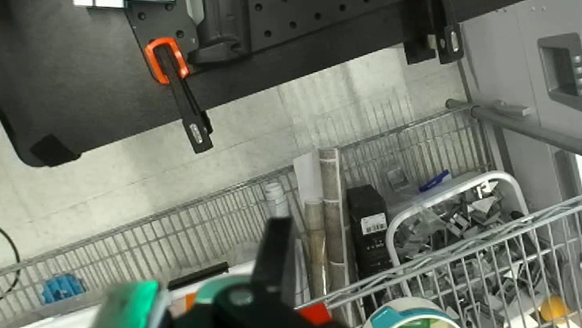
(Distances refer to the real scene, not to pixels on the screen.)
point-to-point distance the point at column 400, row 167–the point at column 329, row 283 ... 0.30 m
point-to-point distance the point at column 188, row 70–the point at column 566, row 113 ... 0.68 m
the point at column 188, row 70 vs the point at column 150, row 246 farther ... the point at column 150, row 246
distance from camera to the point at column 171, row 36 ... 0.55 m
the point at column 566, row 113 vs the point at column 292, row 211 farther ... the point at column 292, row 211
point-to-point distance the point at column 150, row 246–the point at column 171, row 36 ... 0.87 m
